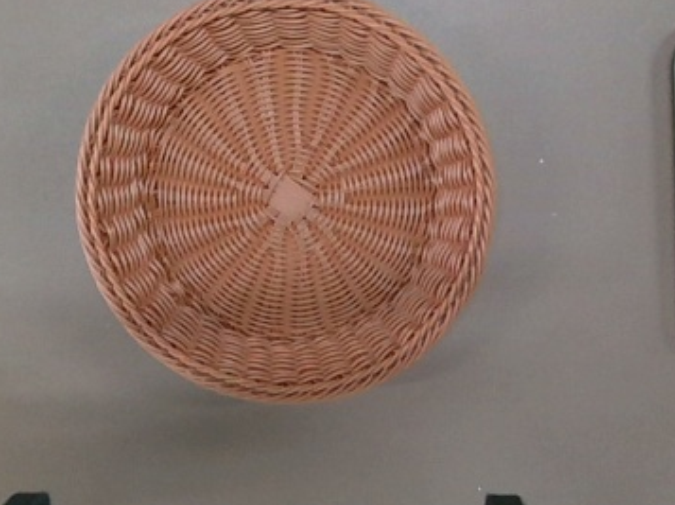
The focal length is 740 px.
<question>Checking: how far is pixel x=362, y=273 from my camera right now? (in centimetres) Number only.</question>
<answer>56.6</answer>
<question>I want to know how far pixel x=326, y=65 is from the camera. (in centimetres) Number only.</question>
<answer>54.3</answer>
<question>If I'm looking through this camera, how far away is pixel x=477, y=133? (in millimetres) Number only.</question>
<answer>505</answer>
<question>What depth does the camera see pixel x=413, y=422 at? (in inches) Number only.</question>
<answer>23.7</answer>
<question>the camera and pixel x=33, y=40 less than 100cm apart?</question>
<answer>Yes</answer>
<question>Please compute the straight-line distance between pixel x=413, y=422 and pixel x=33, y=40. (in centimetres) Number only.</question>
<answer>41.9</answer>
